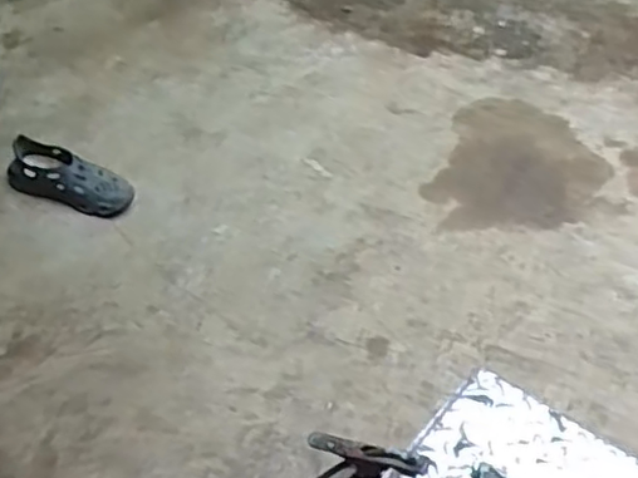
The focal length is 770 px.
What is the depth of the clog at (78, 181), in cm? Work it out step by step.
Opposite edges: (11, 159), (133, 200)
True size ≈ 26.4 cm
Size in the image = √((133 - 11)² + (200 - 159)²) = 129 px
Distance from the camera = focal length · true size / size in the image = 770 · 26.4 / 129 = 157.6 cm
